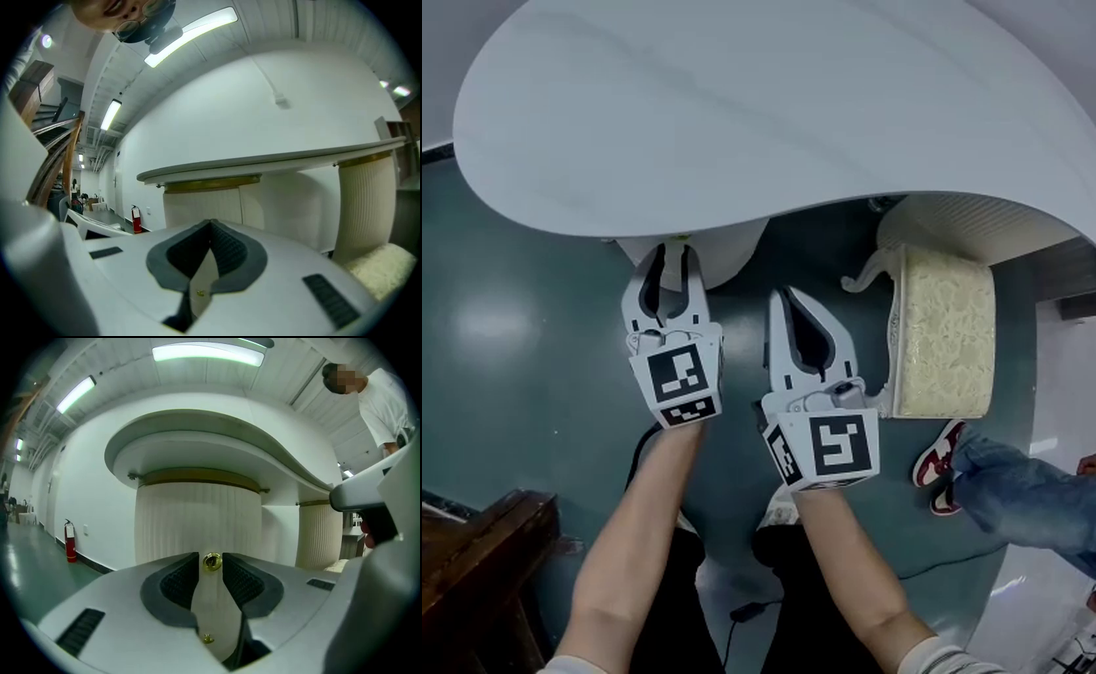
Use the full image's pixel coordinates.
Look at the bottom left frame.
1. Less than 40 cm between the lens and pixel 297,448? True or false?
False
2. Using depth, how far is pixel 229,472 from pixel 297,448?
133.0 cm
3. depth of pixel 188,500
14.6 cm
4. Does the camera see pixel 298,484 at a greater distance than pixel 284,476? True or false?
True
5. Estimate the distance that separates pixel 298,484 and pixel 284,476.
7.7 cm
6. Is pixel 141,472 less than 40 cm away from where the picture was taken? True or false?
True
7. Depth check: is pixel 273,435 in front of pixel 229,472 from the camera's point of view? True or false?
False
